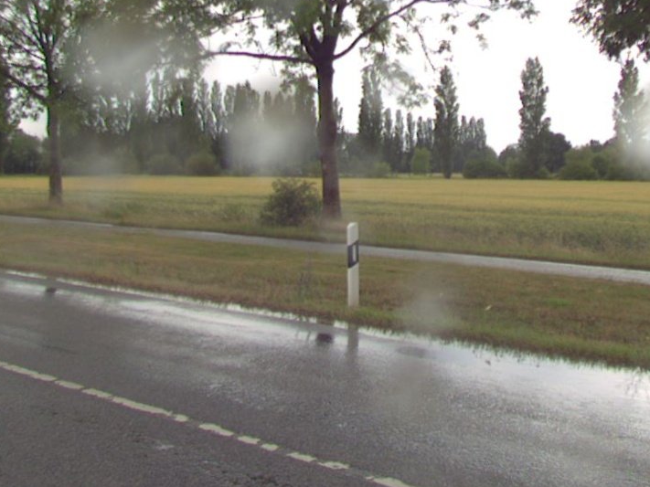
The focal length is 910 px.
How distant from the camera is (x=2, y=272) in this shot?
14.2 metres

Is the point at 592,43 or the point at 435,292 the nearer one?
the point at 435,292

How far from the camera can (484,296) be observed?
38.1 ft

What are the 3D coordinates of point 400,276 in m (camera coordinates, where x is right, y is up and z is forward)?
(1.13, -0.46, 13.56)

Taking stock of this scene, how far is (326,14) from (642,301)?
929 centimetres

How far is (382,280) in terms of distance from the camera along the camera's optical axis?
517 inches

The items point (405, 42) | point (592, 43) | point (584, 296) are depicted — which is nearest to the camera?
point (584, 296)

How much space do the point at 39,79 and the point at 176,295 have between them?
23920 millimetres

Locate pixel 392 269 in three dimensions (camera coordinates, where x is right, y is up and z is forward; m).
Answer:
(1.07, -0.37, 14.32)

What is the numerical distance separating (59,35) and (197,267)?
685 inches

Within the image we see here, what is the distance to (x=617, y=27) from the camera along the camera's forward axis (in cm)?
1275

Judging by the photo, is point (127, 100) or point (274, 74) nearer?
point (274, 74)

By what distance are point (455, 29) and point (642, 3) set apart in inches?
482

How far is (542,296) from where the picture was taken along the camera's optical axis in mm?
11540

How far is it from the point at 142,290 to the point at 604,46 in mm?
8876

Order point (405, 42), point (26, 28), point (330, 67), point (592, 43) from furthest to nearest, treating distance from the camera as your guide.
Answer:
1. point (26, 28)
2. point (405, 42)
3. point (330, 67)
4. point (592, 43)

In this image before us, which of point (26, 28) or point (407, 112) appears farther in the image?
point (26, 28)

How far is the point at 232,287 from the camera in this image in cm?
1240

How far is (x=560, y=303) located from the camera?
10.7m

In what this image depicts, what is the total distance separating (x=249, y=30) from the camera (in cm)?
2363

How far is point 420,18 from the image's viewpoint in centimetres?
2399

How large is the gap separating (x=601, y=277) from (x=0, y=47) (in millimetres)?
23790

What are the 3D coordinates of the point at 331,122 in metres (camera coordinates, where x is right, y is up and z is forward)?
(0.17, 2.94, 22.69)
